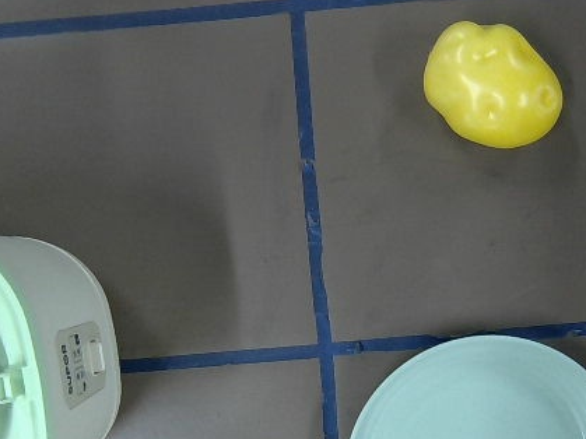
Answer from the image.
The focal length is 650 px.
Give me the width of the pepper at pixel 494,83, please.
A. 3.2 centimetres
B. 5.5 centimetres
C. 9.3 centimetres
C
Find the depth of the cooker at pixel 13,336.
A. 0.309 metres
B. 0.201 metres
A
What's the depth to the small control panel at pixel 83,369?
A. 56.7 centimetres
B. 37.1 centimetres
B
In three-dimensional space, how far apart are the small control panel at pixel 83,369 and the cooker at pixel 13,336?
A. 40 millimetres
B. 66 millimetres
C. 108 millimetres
B
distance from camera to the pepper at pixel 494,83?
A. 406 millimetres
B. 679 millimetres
A
